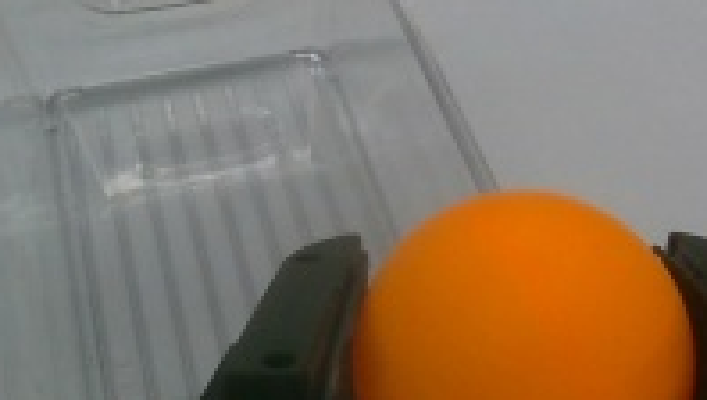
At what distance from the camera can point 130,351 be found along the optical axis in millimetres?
213

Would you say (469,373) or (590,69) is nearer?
(469,373)

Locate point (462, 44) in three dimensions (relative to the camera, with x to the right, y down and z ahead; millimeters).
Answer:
(40, -56, 284)

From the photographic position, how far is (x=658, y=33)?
290mm

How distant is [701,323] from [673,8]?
260 mm

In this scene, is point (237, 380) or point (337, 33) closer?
point (237, 380)

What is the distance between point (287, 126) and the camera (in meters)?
0.258

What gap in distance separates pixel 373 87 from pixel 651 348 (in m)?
0.205

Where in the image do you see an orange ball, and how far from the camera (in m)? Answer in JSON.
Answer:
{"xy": [523, 358], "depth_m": 0.066}

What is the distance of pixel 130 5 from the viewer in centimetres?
24.7

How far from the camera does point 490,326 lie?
0.068m

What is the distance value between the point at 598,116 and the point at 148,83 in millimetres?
152

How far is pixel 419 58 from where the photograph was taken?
17.6 centimetres

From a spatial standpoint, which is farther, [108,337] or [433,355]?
[108,337]

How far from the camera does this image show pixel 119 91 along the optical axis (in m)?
0.265

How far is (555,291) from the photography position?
0.068 metres

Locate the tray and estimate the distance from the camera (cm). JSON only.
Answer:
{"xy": [148, 126], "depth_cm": 25.7}

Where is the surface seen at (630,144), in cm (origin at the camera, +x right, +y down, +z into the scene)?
(9.5, -1.9, 25.8)
